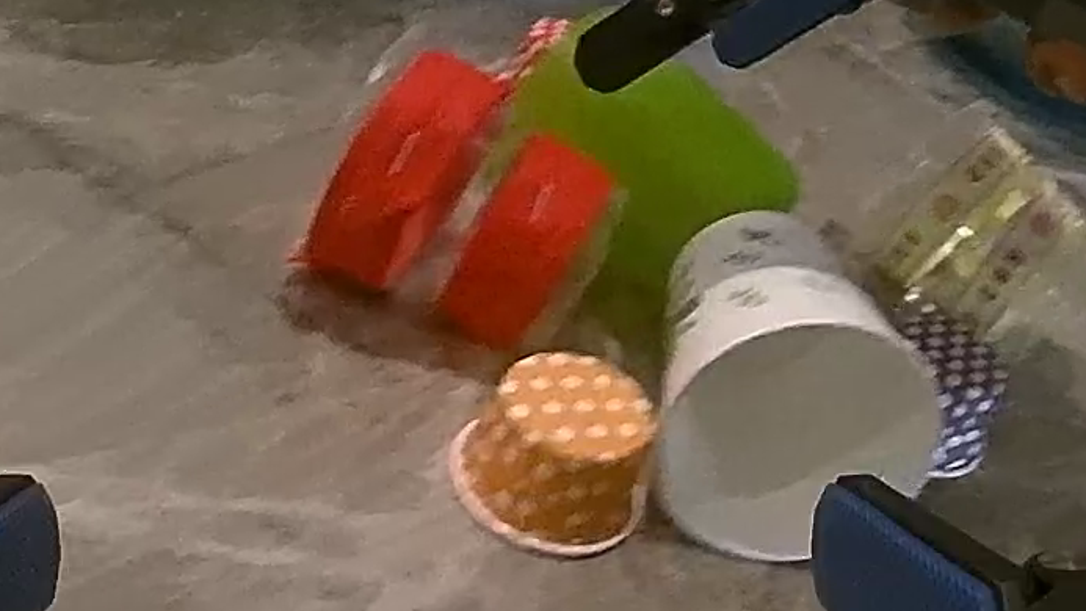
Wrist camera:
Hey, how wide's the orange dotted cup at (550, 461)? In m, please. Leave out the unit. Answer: 0.043
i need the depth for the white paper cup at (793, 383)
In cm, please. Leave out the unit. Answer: 25.5
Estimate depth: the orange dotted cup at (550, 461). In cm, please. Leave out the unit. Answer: 25.8
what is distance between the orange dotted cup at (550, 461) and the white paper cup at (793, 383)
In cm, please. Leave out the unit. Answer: 5.8
